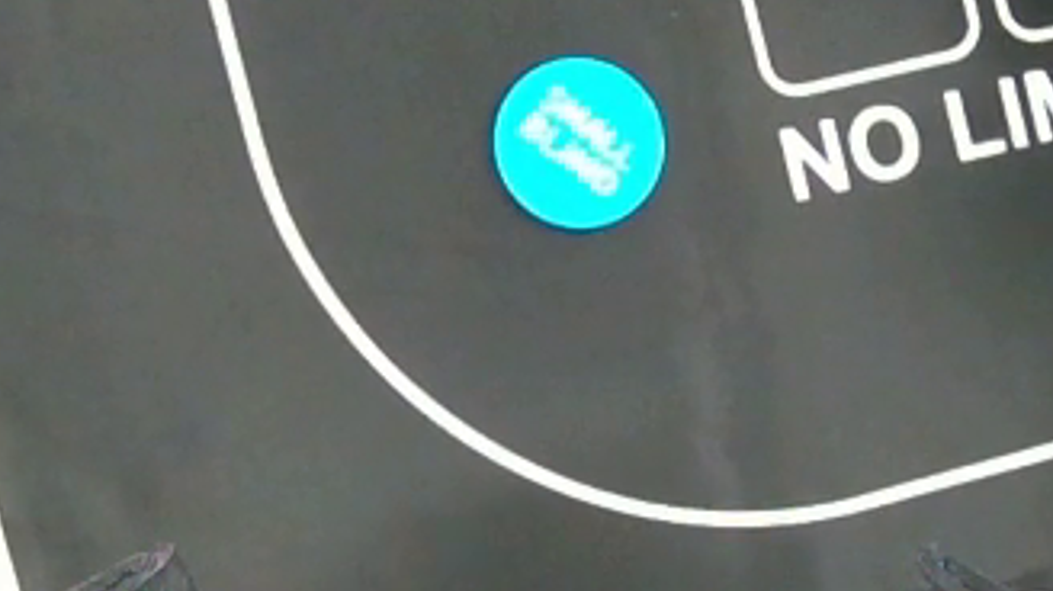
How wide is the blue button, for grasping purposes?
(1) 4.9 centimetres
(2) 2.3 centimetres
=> 1
